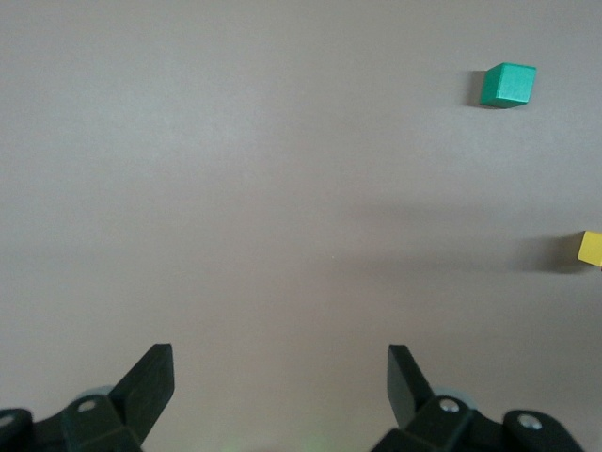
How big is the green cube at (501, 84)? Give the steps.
Real span ≈ 6.3 cm
Endpoints: (484, 81), (530, 89)
Span in pixels = sqrt((530 - 484)^2 + (89 - 81)^2) = 47 px
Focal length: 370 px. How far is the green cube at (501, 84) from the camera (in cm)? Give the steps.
Depth = focal length * real span / span in pixels = 370 * 6.3 / 47 = 49.6 cm
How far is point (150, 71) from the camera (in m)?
0.551
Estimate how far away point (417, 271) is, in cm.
60.8
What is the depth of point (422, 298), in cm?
61.7
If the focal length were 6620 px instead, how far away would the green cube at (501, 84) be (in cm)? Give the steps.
Depth = focal length * real span / span in pixels = 6620 * 6.3 / 47 = 887.4 cm
